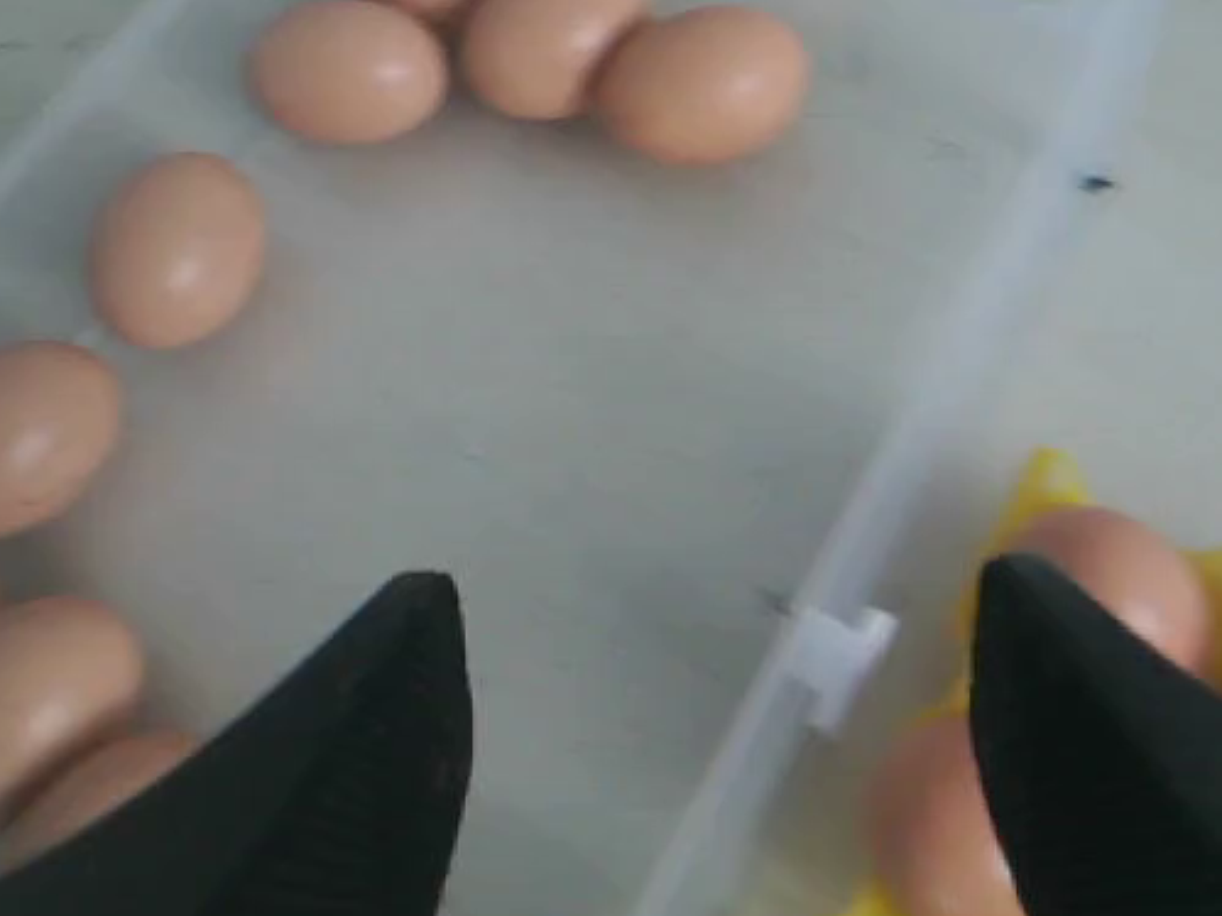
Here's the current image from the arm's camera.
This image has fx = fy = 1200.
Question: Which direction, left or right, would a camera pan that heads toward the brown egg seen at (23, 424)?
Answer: left

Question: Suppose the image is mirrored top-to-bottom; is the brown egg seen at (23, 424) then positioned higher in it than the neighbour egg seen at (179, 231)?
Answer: yes

